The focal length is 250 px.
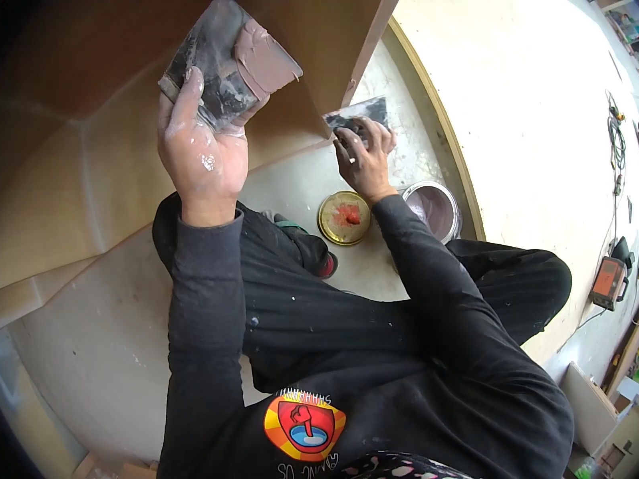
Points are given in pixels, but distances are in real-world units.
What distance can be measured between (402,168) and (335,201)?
22.9 centimetres

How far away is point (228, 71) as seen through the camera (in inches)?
6.04

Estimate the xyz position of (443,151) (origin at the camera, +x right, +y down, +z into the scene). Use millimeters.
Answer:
(391, -280, 677)

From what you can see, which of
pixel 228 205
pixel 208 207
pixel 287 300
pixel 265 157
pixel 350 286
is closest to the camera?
pixel 208 207

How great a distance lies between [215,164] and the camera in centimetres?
17.7

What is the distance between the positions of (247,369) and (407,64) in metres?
0.967

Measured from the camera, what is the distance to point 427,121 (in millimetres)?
684

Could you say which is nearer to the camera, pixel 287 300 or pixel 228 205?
pixel 228 205

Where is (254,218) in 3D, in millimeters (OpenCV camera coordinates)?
(-106, -33, 387)

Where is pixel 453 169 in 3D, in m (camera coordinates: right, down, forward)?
(0.422, -0.225, 0.676)

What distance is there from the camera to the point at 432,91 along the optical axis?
0.598 m

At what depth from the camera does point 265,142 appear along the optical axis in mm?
623

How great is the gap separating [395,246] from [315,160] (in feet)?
1.288

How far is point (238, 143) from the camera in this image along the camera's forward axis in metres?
0.208

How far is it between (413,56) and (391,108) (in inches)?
8.24

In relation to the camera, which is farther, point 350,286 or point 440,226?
point 350,286

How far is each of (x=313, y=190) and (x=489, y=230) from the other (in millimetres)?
567

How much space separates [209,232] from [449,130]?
71.4 cm

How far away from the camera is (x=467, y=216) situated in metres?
0.707

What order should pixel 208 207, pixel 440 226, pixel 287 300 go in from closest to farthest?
pixel 208 207 < pixel 287 300 < pixel 440 226

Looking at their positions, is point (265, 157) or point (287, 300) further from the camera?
point (265, 157)

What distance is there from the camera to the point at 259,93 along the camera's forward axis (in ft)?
0.541

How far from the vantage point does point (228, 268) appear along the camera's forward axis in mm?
248
